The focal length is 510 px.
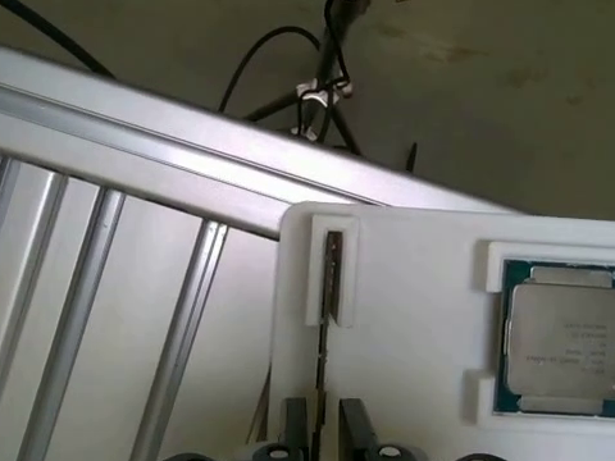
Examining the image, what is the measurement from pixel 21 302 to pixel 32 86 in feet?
0.263

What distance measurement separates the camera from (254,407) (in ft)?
0.615

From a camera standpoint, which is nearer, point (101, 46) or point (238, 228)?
point (238, 228)

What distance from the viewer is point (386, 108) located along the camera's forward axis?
1.068 m

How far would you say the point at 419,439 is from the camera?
0.183m

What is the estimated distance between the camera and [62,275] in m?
0.182

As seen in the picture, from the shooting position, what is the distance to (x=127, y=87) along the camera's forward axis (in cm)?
18.4

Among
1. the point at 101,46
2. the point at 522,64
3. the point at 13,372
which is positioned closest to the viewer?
the point at 13,372

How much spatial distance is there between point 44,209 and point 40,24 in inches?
7.54

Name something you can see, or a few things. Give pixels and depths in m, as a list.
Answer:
- white tray [417, 299]: 0.183 m
- ram [332, 275]: 0.159 m
- CPU [568, 343]: 0.172 m

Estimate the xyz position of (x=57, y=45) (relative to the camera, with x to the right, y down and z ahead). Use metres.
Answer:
(-0.522, -0.386, 1.020)

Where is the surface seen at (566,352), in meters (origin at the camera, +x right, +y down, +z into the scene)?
(0.087, 0.041, 0.172)

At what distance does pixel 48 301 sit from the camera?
18.2 cm

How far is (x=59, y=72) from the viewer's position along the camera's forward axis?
18.2 cm

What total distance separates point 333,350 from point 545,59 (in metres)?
1.127

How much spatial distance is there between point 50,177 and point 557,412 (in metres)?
0.199

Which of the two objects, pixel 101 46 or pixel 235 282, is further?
pixel 101 46

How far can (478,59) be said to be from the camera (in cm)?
108.9
